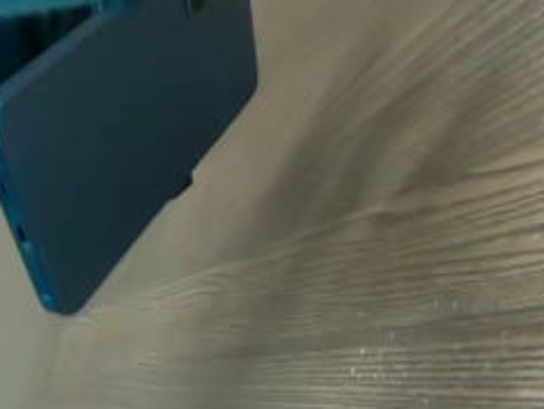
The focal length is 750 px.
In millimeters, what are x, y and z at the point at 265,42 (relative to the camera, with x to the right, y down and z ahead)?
(-5, -147, 696)

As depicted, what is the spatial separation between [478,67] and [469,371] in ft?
0.523

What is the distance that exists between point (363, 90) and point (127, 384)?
1.154 ft

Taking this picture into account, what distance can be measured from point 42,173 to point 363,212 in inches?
9.15

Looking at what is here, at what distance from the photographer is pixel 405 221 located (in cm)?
37.6

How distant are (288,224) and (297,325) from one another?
0.089 meters

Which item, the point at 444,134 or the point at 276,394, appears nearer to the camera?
the point at 444,134

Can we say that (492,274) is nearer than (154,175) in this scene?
No

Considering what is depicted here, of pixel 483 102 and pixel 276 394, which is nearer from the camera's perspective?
pixel 483 102

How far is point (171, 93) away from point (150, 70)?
16 millimetres

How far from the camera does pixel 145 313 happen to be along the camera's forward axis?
69.6cm

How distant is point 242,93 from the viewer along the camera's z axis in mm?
322

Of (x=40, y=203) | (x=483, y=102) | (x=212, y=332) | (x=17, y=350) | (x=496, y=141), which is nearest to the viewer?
(x=40, y=203)

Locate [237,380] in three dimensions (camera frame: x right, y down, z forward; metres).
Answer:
(-0.022, 0.112, 0.469)

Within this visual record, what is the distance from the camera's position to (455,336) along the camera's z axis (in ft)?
1.008

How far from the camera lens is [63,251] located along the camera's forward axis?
0.228 meters

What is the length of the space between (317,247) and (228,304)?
0.113 meters

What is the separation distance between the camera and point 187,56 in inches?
10.97

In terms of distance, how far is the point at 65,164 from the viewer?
0.224 metres

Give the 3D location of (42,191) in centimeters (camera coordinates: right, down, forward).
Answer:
(-6.5, -0.3, 21.6)

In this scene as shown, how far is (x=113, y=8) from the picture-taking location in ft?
0.789

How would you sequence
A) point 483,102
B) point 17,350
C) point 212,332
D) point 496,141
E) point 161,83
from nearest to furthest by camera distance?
point 161,83
point 496,141
point 483,102
point 212,332
point 17,350

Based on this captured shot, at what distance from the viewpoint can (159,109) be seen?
0.266 meters
